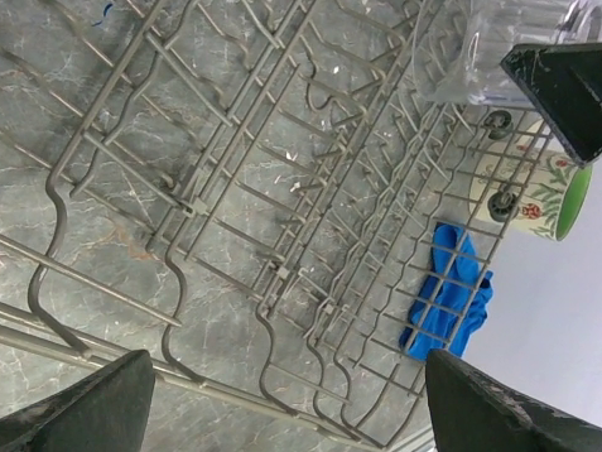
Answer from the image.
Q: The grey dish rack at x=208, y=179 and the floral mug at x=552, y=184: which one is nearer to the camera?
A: The grey dish rack
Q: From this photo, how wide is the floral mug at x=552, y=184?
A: 9.7 cm
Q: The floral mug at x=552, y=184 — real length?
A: 14.5 cm
